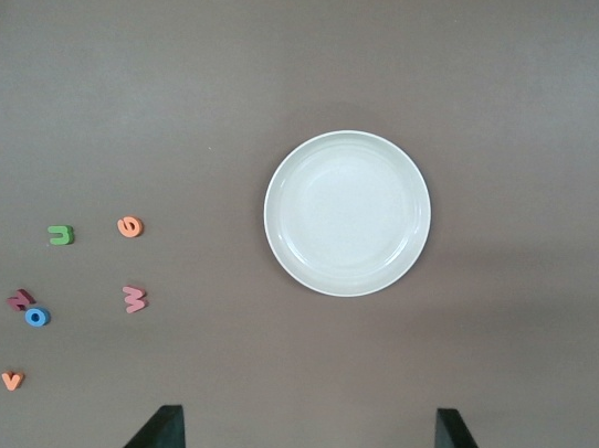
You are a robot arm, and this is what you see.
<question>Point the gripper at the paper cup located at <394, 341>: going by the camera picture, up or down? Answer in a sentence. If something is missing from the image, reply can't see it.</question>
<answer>can't see it</answer>
